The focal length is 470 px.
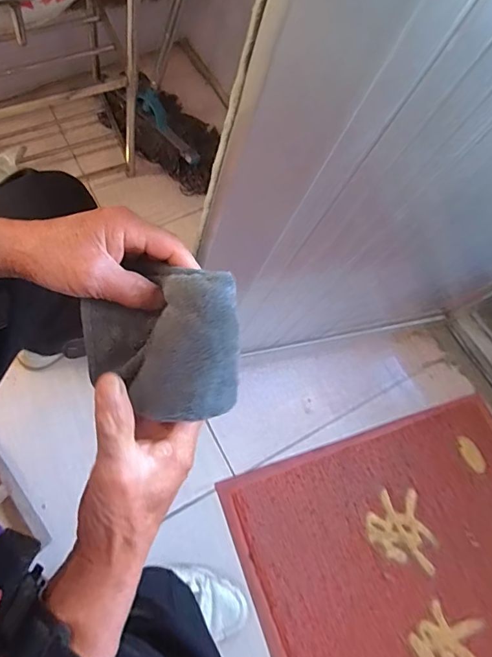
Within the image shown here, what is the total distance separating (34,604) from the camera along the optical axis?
0.334 meters

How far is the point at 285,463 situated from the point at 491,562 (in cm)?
34.8

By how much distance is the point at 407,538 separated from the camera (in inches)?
37.59

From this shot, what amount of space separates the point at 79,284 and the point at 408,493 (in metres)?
0.815

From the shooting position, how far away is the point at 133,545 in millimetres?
332

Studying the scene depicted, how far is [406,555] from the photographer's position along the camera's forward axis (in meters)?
0.947

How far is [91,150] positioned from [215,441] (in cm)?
69.9

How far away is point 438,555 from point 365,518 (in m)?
0.126

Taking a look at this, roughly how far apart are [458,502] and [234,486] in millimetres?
386

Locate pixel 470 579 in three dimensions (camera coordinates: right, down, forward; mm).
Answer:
(327, 366, 959)

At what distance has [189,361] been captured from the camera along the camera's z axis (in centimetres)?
31.2

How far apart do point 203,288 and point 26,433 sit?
71.6 cm

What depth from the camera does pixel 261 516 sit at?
2.957 ft

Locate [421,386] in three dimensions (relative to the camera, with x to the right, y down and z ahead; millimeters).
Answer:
(309, 78, 1038)

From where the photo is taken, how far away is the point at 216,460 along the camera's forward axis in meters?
0.919

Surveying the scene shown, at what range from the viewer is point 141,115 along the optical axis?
3.286 ft

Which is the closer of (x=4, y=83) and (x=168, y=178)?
(x=4, y=83)

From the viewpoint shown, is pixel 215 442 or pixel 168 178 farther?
pixel 168 178

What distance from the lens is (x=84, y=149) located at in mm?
1002

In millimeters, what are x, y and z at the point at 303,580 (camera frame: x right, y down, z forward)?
(63, 372, 895)
